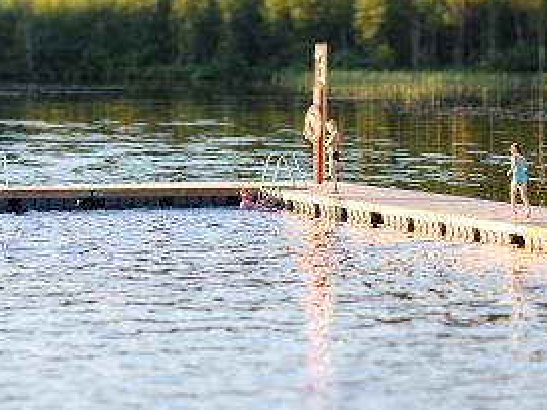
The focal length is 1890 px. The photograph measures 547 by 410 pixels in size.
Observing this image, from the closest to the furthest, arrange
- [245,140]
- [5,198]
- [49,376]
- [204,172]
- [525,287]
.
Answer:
[49,376] < [525,287] < [5,198] < [204,172] < [245,140]

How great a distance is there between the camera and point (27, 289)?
30843 millimetres

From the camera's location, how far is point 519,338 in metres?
26.3

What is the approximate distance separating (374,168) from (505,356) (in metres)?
33.3

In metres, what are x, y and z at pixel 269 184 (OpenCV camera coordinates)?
(-0.10, -0.48, 45.15)

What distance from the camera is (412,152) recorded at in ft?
214

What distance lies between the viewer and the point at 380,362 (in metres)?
24.2

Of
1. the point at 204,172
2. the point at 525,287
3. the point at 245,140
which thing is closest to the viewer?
the point at 525,287

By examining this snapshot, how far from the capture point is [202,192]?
44.9 metres

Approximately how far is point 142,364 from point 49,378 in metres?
1.42

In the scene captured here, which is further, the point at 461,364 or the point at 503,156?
the point at 503,156

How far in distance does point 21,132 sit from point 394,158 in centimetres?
2137

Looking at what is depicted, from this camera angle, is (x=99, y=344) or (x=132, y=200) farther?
(x=132, y=200)

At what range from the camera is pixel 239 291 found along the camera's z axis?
1212 inches

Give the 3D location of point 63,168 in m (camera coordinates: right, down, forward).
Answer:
(-6.45, -1.12, 58.00)

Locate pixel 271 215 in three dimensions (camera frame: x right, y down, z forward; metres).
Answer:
(-0.05, 0.23, 43.29)

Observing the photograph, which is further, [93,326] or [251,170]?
[251,170]

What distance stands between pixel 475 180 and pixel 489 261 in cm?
1888

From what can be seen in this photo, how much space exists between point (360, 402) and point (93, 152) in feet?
145

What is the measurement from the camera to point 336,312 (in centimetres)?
2868

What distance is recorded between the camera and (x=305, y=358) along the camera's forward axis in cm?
2445

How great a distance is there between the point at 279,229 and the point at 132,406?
19.4 meters

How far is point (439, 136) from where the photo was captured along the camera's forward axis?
74335 mm
